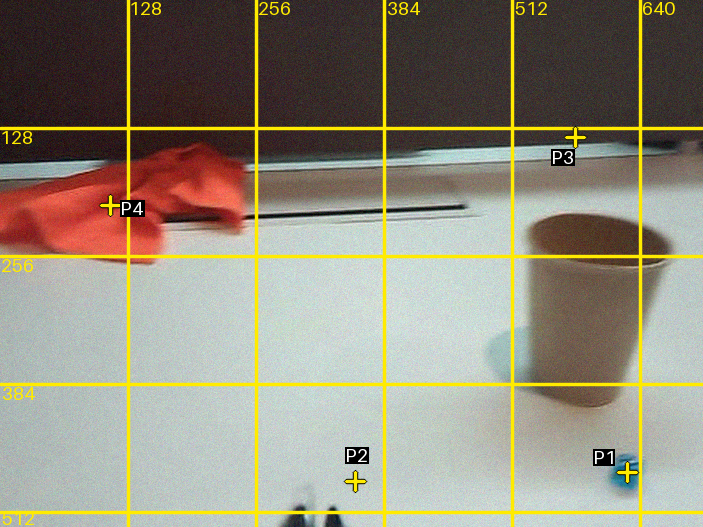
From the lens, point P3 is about 73 centimetres away.
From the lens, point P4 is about 59 centimetres away.
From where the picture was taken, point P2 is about 31 centimetres away.
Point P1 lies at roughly 30 centimetres from the camera.
